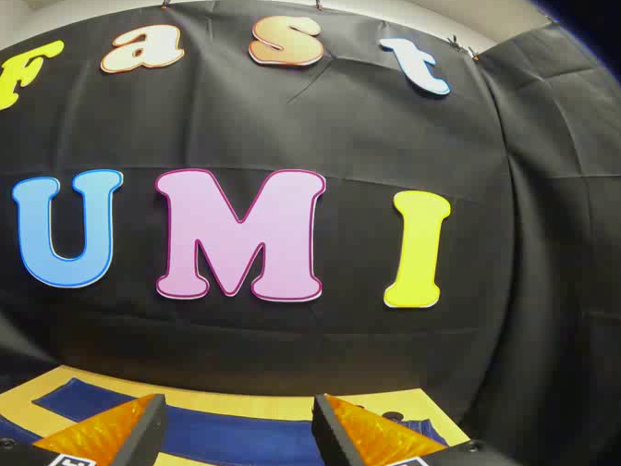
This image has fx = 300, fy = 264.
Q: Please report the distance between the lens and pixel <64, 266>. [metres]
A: 0.505 m
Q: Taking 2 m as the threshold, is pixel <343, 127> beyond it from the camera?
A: Nope
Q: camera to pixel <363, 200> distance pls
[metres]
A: 0.656 m
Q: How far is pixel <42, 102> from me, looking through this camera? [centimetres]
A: 47.3 cm
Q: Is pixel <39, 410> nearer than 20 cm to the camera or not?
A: Nope
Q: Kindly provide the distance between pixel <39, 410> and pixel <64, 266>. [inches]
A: 16.2 in
